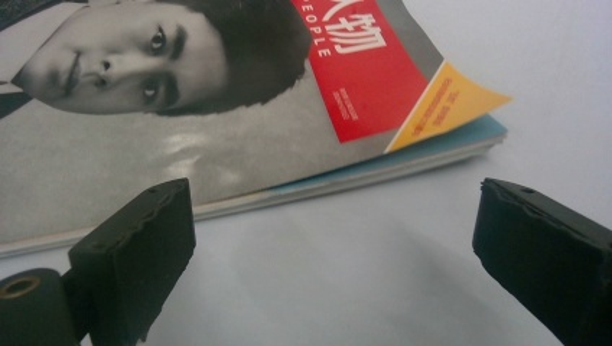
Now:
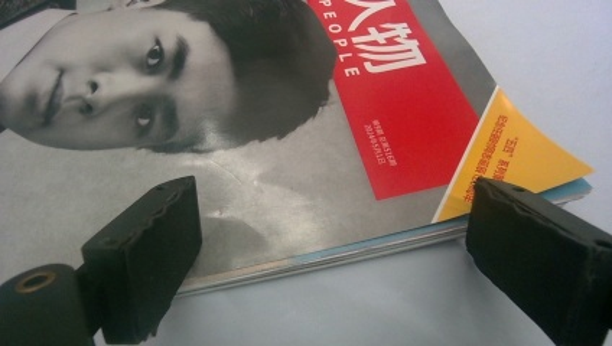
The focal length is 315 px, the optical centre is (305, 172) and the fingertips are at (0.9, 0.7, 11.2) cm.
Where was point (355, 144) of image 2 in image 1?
[325, 106]
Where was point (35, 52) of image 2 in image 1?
[55, 37]
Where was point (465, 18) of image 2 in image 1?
[422, 10]
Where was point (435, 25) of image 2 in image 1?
[395, 15]
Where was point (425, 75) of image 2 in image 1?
[384, 54]
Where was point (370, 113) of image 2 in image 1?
[338, 83]
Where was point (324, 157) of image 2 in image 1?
[298, 117]
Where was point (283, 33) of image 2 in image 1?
[267, 23]
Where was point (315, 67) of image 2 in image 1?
[294, 49]
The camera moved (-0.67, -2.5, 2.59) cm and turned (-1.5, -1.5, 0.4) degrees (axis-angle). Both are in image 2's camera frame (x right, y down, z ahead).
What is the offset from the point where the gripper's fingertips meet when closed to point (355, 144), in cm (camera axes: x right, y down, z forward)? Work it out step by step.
In image 1: (325, 106)
Lens distortion: small
Without the rotation = (325, 106) rotated by (1.5, 1.5, -0.4) degrees = (333, 97)
Parallax in y = 97 − 144 = -47 px
Pixels from centre = 97 − 172 = -75 px
Depth = (focal length × move down − pixels from centre × move ahead) / parallax = (315 × (-2.5) − (-75) × 2.59) / (-47) = (-787.5 − (-194.25)) / (-47) = -593.25 / (-47) = 12.6 cm
Right of the camera = (x − centre x) × depth / focal length = (355 − 305) × 12.6 / 315 = 2.0 cm
Down from the camera = (y − centre y) × depth / focal length = (144 − 172) × 12.6 / 315 = -1.1 cm
Offset = (right, down, depth) − fingertips = (2.0, -1.1, 12.6) − (0.9, 0.7, 11.2) = (1.1, -1.8, 1.4) cm
Would closing now pinch that exact spot? no
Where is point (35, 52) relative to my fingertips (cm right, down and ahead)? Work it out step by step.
In image 1: (55, 37)
Lens distortion: small
Without the rotation = (55, 37) rotated by (1.5, 1.5, -0.4) degrees = (64, 32)
Parallax in x = 64 − 35 = 29 px
Pixels from centre = 64 − 305 = -241 px
Depth = (focal length × move right − pixels from centre × move ahead) / parallax = (315 × (-0.67) − (-241) × 2.59) / 29 = (-211.05 − (-624.19)) / 29 = 413.14 / 29 = 14.2 cm
Right of the camera ≈ -12.3 cm
Down from the camera ≈ -5.5 cm
Offset = (right, down, depth) − fingertips = (-12.3, -5.5, 14.2) − (0.9, 0.7, 11.2) = (-13.2, -6.2, 3.0) cm
Would closing now pinch that exact spot? no
